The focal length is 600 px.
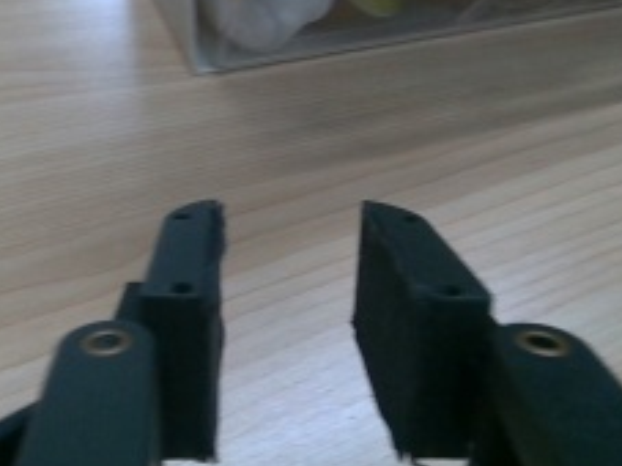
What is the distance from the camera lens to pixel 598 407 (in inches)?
2.58

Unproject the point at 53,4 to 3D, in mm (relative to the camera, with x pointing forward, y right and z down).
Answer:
(269, -120, -106)

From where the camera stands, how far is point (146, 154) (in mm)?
219

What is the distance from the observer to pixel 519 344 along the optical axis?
0.076 metres

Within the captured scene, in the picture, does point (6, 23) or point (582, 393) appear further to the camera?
point (6, 23)

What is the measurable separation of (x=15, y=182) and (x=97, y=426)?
16.9cm

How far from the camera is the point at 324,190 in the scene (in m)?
0.222

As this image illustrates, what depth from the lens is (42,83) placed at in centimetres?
23.5

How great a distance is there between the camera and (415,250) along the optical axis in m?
0.092

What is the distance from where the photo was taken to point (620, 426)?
6.3 centimetres

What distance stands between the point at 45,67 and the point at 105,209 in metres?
0.084

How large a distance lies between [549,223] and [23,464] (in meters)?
0.212

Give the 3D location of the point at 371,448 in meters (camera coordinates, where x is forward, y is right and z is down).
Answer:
(0.163, 0.016, 0.059)

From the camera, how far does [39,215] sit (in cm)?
19.4

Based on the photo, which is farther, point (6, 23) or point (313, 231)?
point (6, 23)

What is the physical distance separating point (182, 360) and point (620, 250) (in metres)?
0.195

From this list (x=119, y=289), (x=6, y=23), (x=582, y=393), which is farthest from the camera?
(x=6, y=23)

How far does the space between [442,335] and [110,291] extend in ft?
0.421

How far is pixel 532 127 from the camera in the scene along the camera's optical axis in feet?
0.869

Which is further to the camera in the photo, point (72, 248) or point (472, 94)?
point (472, 94)

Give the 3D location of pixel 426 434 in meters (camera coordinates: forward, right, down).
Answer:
(0.084, 0.016, 0.028)

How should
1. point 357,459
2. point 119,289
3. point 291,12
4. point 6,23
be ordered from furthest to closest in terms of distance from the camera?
point 6,23, point 291,12, point 119,289, point 357,459

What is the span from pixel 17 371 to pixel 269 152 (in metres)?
0.120
